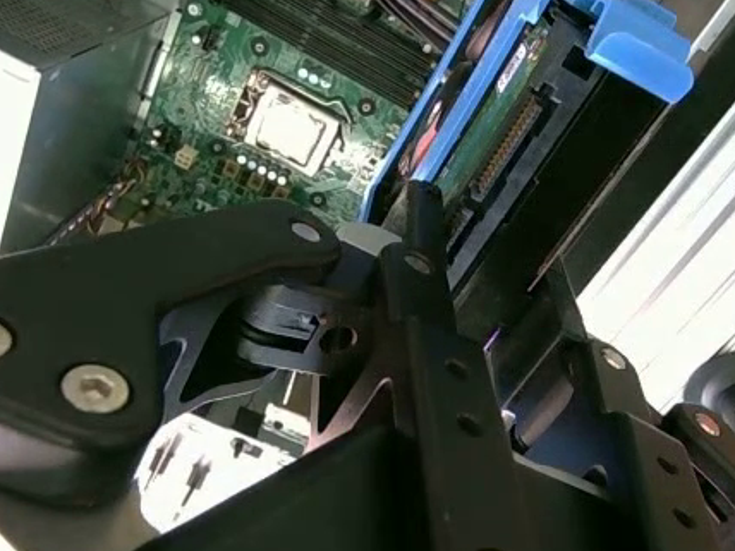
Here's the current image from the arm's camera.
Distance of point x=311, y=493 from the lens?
About 2.9 inches from the camera.
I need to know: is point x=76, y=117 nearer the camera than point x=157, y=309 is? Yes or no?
no
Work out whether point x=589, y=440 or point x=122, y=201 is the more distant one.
Point x=122, y=201 is the farther one.
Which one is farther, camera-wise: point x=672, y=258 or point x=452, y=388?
It would be point x=672, y=258.
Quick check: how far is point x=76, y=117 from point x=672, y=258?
Best guess: 15.7 inches.
